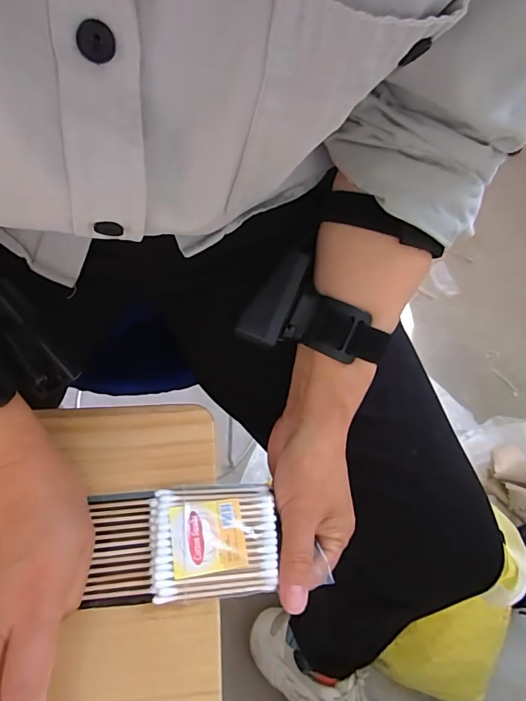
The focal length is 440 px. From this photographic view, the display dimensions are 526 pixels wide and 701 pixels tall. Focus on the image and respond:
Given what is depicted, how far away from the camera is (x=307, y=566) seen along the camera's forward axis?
0.265 meters

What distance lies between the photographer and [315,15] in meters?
0.129

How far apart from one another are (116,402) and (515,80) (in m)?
0.375

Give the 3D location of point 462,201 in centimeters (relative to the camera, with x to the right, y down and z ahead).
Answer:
(12.1, -9.1, 26.8)

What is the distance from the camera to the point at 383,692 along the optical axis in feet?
2.125

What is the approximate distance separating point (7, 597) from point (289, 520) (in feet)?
0.495

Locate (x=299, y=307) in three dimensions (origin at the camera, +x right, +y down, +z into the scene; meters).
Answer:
(0.025, -0.029, 0.300)

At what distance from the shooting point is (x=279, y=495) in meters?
0.278

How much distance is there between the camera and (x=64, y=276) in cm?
30.1

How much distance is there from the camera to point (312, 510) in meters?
0.266

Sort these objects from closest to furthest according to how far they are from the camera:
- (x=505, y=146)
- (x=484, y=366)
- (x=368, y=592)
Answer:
1. (x=505, y=146)
2. (x=368, y=592)
3. (x=484, y=366)

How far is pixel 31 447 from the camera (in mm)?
240

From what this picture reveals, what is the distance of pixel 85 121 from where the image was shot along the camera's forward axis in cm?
15.9

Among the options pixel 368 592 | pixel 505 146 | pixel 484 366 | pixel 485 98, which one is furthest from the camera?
pixel 484 366

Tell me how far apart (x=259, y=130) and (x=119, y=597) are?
0.246 meters

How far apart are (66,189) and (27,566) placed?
0.179 m

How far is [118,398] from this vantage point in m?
0.415

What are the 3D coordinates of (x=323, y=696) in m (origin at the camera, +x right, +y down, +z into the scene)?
(0.079, 0.455, 0.578)

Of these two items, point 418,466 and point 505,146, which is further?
point 418,466

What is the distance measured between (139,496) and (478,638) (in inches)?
18.78

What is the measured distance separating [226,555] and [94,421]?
121mm

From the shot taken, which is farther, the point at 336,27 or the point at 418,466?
the point at 418,466

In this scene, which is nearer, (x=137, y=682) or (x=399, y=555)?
(x=137, y=682)
